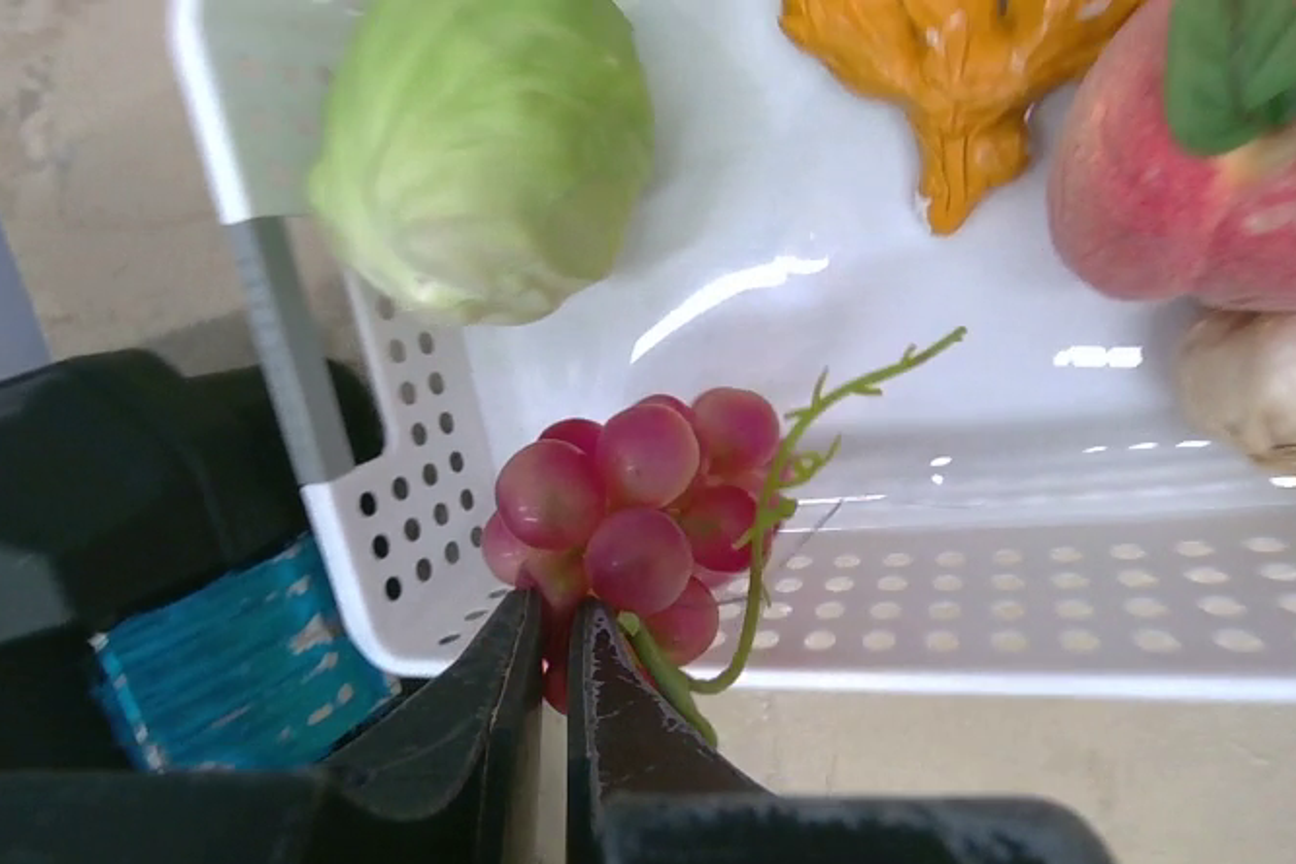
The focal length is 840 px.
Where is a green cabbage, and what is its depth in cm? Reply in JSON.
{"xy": [480, 173], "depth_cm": 19.0}
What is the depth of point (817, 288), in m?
0.257
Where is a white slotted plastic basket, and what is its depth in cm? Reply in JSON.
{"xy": [1036, 548], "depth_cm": 23.7}
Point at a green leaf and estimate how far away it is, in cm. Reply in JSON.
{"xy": [1242, 43], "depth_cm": 14.1}
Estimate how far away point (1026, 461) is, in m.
0.249
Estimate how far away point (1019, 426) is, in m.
0.246
